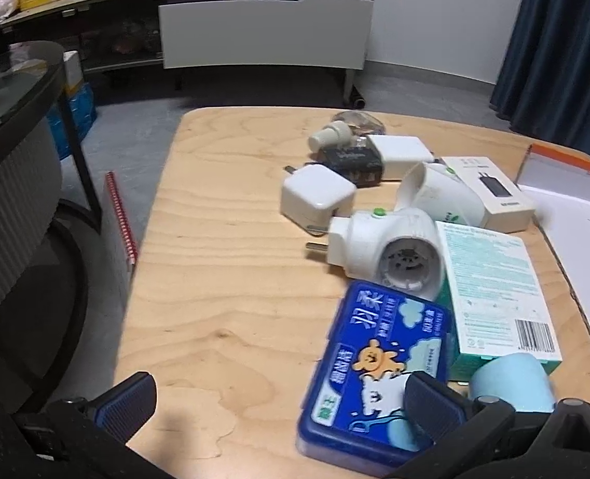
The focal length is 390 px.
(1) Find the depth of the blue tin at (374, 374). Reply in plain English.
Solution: It's 15.2 cm away.
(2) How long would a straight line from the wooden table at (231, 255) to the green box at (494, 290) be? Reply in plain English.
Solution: roughly 15.8 cm
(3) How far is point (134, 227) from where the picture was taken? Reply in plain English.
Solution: Depth: 78.6 cm.
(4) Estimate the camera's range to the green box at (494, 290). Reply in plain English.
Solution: Close to 19.4 cm.
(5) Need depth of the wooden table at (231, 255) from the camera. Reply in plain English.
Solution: Roughly 23.8 cm.
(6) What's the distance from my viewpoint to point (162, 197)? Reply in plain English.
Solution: Looks like 27.7 cm.
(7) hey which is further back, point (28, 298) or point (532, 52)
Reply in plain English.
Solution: Probably point (532, 52).
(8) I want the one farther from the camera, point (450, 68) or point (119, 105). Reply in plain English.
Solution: Farther: point (450, 68)
